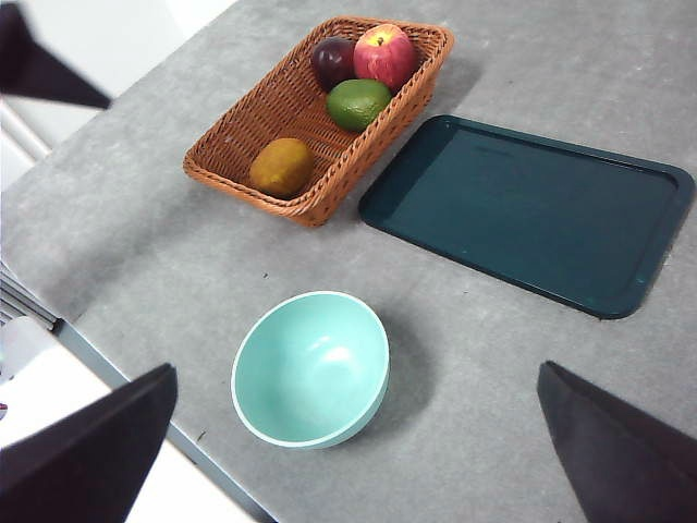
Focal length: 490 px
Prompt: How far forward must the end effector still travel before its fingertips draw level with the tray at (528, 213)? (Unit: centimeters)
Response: Around 32.2 centimeters forward.

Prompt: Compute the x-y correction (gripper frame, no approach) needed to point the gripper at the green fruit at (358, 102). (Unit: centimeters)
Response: Shift 0.2 centimeters right and 3.9 centimeters up.

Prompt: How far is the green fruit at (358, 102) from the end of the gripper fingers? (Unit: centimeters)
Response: Approximately 43.6 centimeters.

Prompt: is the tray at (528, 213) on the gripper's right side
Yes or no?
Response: yes

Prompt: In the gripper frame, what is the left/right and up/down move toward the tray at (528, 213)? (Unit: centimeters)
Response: The gripper should go 15.3 centimeters right and 4.8 centimeters down.

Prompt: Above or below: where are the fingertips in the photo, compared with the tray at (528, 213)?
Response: The fingertips appear below the tray at (528, 213) in the photo.

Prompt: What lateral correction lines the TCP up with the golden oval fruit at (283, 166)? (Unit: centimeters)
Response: Looks like 7.5 centimeters left.

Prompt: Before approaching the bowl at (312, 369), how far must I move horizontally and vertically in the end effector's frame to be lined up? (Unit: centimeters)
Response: Aligning the claw with the bowl at (312, 369) in gripper coordinates takes 3.8 centimeters left and 15.8 centimeters down.

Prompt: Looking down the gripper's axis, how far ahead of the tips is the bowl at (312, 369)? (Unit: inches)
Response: 9.4 inches.

